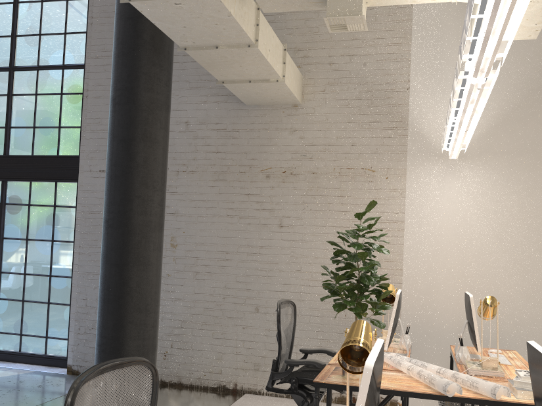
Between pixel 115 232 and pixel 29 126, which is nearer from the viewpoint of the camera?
pixel 115 232

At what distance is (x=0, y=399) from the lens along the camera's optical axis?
17.3 ft

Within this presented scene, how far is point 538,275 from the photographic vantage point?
17.5 ft

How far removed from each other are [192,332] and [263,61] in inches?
117

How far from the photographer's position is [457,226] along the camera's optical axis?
18.2 ft

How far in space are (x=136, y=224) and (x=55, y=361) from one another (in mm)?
2917

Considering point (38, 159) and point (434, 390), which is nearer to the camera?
point (434, 390)

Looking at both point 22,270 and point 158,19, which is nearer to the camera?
point 158,19

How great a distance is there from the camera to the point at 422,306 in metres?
5.56

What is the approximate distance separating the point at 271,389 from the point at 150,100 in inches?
101

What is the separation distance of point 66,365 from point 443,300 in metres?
4.34

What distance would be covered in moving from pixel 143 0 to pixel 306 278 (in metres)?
3.22

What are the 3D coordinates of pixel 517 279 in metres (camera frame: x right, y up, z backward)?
(2.28, -0.71, -5.38)

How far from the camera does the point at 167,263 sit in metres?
6.26

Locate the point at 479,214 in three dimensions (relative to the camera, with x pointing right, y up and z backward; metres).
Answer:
(1.97, -0.11, -5.51)

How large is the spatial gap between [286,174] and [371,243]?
2597 millimetres

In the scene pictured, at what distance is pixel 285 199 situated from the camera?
599 cm

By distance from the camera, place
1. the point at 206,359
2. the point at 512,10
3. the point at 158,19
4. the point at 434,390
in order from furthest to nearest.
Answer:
1. the point at 206,359
2. the point at 158,19
3. the point at 434,390
4. the point at 512,10

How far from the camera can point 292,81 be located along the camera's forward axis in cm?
559

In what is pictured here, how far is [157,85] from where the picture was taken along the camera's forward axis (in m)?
5.02

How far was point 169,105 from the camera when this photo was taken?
516 cm

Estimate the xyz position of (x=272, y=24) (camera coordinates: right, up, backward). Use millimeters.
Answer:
(20, 1873, -6200)

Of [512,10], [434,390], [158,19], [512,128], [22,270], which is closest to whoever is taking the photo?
[512,10]
